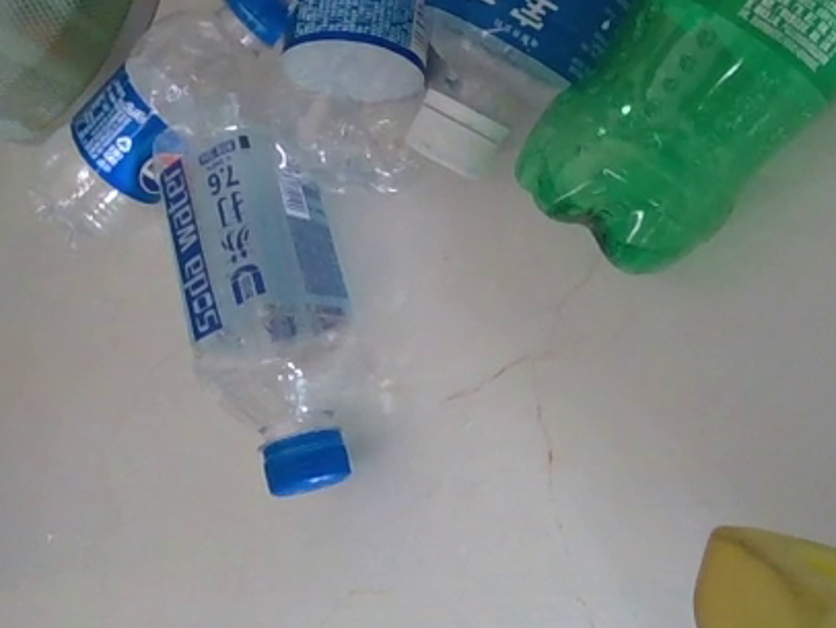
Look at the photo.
How far apart are the fingertips and the green plastic bottle? In centimeters, please. Roughly is fine. Just the number. 18
